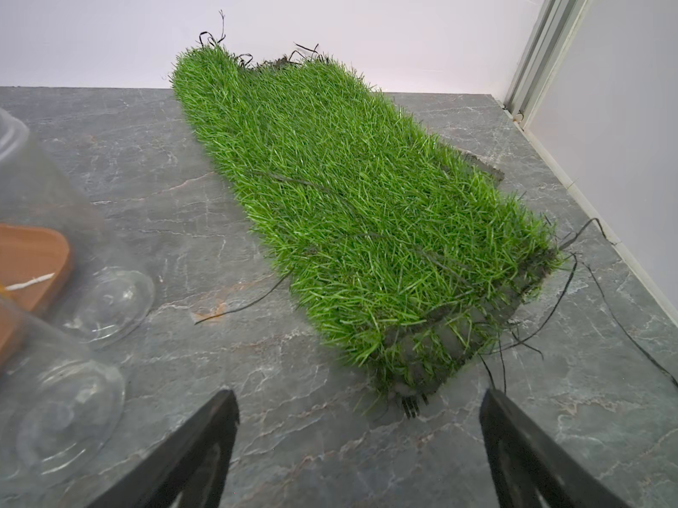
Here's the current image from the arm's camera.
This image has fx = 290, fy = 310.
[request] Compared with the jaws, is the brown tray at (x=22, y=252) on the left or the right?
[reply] Left, no doubt.
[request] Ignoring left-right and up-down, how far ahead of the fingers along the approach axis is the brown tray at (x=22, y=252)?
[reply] Around 4.3 in to go.
